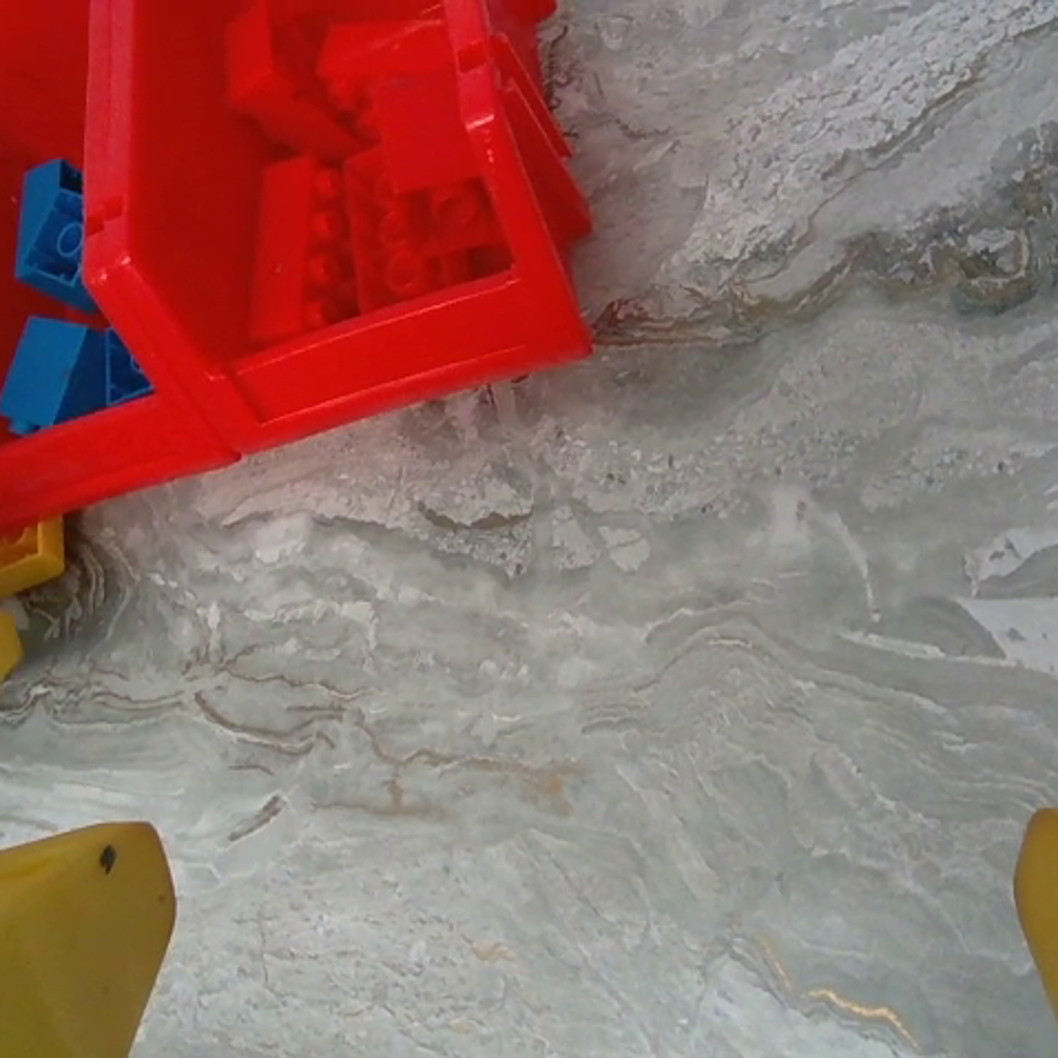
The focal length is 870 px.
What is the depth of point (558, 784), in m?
0.243
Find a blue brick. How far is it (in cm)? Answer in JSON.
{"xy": [54, 200], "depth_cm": 31.9}
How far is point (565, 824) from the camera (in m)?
0.239
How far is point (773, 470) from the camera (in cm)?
23.9
